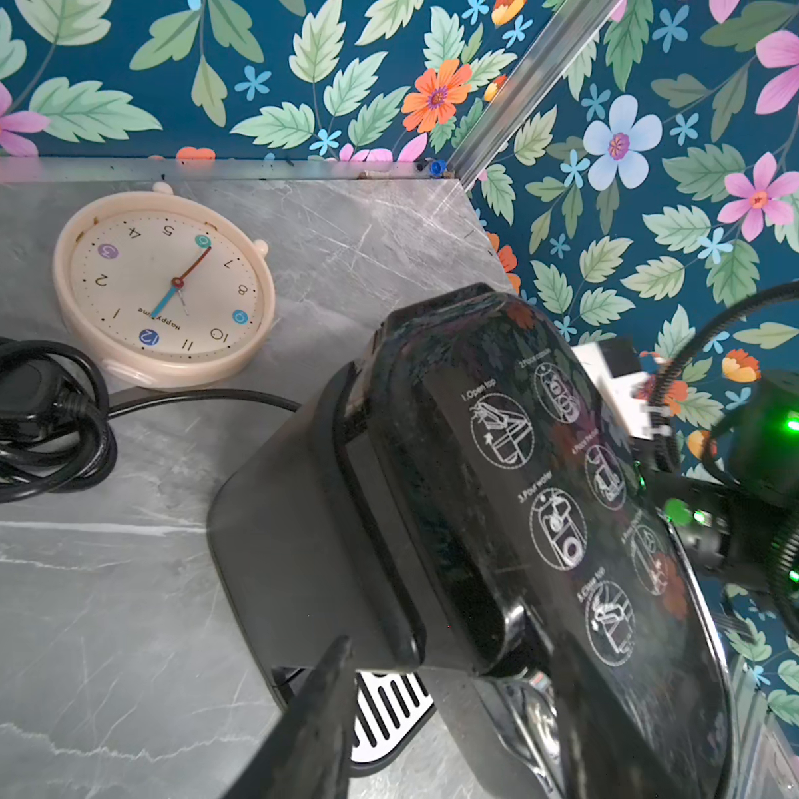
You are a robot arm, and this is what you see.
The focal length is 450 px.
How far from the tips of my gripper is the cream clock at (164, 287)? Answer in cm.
30.8
